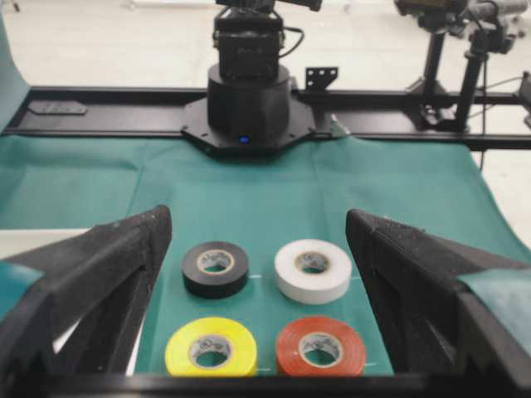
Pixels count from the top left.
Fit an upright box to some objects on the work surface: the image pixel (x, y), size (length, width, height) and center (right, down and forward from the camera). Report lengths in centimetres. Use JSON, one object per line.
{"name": "black tape roll", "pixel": [213, 269], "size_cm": [6.4, 6.2, 2.3], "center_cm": [-5.0, 7.5, 53.0]}
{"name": "white tape roll", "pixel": [308, 271], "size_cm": [7.4, 7.2, 2.4], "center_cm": [4.8, 7.6, 53.1]}

